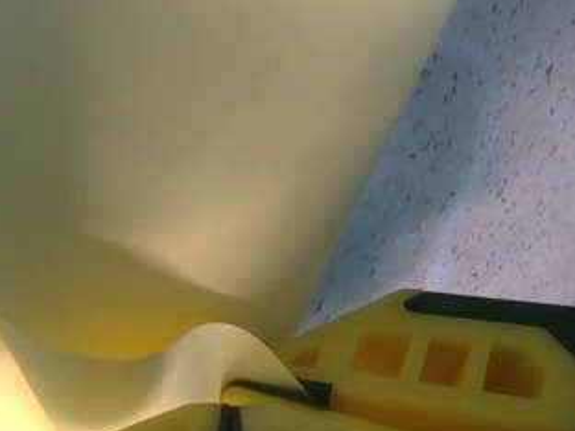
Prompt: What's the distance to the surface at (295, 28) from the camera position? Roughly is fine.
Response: Around 12 centimetres.

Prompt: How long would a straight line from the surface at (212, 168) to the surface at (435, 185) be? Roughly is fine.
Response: Around 8 centimetres.

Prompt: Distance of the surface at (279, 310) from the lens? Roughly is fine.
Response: Around 15 centimetres.

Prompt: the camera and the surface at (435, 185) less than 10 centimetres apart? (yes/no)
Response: No.

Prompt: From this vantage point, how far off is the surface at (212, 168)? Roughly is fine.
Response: Around 12 centimetres.

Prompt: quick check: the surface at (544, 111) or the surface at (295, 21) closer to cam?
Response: The surface at (295, 21).

